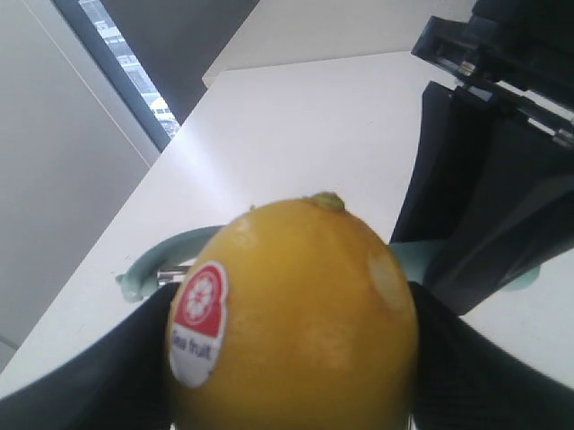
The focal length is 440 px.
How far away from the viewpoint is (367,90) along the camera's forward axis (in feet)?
2.166

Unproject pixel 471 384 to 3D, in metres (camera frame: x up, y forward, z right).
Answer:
(-0.031, 0.072, 0.030)

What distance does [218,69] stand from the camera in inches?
37.21

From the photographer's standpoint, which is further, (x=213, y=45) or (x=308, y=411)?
(x=213, y=45)

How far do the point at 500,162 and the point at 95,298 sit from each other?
538mm

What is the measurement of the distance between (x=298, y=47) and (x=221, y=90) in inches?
6.61

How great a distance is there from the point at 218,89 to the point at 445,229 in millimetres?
769

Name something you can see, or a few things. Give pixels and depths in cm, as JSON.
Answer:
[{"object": "lemon", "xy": [291, 313], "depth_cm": 8.2}]

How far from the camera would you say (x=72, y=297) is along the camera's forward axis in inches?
22.67

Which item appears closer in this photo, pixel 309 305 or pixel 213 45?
pixel 309 305

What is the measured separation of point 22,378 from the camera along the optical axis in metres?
0.514

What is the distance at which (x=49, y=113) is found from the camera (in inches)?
33.31

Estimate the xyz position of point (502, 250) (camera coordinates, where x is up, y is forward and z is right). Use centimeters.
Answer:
(-1.7, 13.8, 6.7)

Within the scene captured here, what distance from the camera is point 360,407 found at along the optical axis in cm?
8.1

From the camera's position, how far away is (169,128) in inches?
39.56

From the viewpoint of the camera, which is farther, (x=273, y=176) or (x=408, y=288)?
(x=273, y=176)

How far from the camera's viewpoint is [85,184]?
91.1cm

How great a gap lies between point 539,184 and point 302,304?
8.4 cm
